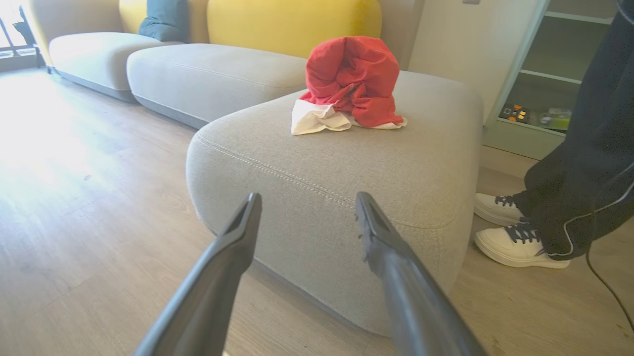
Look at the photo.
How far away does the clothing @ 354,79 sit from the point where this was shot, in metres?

0.448

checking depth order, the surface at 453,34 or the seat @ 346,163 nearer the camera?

seat @ 346,163

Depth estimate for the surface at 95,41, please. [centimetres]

148.3

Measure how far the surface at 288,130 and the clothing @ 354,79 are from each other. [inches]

6.2

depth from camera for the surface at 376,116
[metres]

0.476

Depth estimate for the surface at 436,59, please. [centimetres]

143.9

